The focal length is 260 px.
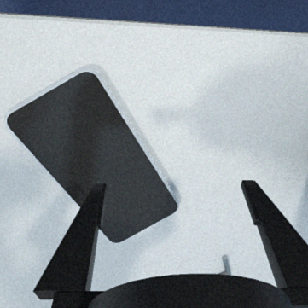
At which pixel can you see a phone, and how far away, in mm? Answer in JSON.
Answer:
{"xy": [93, 151], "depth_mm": 190}

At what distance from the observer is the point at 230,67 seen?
0.189 metres

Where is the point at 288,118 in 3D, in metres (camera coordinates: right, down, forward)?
(0.114, -0.031, 0.223)

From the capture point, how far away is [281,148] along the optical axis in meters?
0.238

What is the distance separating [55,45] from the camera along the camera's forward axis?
15.6cm

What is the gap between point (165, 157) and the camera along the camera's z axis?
216mm

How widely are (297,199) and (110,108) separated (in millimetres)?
216

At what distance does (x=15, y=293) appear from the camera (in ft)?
0.842

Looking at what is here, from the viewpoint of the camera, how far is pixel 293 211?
0.928ft

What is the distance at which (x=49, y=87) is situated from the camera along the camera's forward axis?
162 mm

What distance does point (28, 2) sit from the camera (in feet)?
2.412

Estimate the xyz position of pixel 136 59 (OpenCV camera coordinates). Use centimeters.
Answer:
(-1.2, -6.4, 17.1)
